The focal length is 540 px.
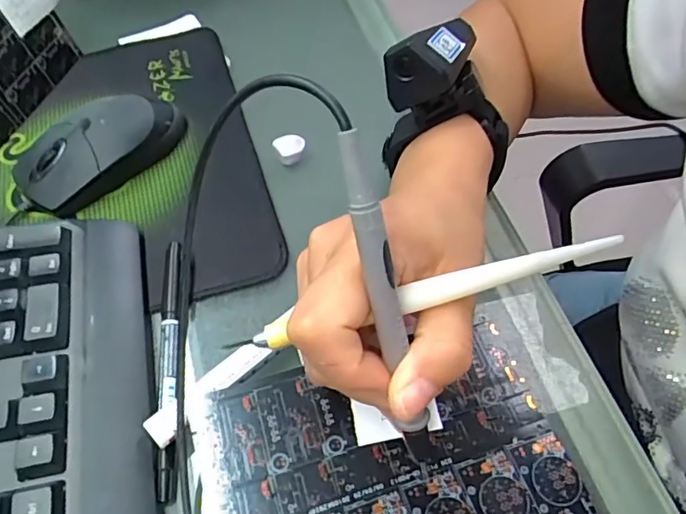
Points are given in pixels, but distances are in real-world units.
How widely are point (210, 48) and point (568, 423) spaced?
14.74 inches

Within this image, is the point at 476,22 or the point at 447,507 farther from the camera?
the point at 476,22

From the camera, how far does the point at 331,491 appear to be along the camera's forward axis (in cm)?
21.9

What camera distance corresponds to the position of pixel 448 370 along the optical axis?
0.183m

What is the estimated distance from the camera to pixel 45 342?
264 millimetres

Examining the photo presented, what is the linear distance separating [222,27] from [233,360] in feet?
1.055

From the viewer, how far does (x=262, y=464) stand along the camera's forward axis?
8.87 inches

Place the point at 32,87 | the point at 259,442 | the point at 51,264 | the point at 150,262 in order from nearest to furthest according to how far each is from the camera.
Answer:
the point at 259,442, the point at 51,264, the point at 150,262, the point at 32,87

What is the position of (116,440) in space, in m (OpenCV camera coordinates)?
(-0.106, 0.086, 0.251)

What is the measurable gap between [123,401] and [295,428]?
0.093 metres

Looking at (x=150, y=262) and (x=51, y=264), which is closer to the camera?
(x=51, y=264)

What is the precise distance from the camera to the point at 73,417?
0.822 feet

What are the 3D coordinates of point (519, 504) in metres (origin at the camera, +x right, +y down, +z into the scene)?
(0.071, 0.099, 0.215)

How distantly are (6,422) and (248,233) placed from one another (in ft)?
0.529

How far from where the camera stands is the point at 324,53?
0.456 m

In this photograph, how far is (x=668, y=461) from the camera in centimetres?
34.0

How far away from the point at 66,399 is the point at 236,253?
122 mm

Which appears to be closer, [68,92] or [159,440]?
[159,440]

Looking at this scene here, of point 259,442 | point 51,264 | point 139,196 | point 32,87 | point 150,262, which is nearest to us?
point 259,442

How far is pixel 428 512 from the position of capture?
0.214 m

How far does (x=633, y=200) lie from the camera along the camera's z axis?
60.8 cm

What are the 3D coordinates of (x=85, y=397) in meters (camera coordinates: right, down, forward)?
(-0.124, 0.068, 0.258)

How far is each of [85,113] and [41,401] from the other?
18.6 centimetres
